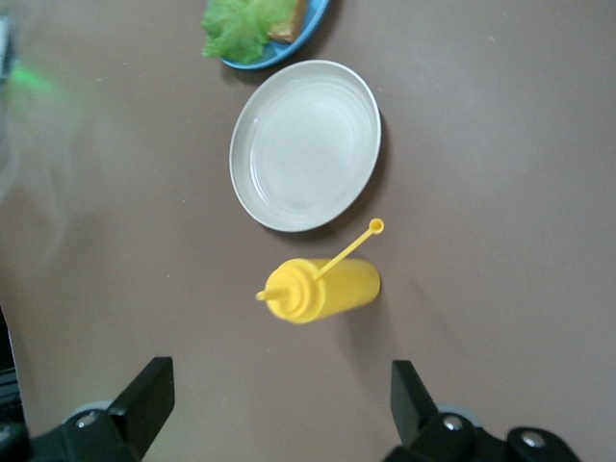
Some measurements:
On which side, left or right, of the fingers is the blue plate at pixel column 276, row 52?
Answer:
left
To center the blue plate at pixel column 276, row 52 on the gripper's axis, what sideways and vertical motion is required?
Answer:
left by 0.029 meters and up by 0.253 meters
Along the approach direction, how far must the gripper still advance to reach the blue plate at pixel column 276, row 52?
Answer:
0.344 meters
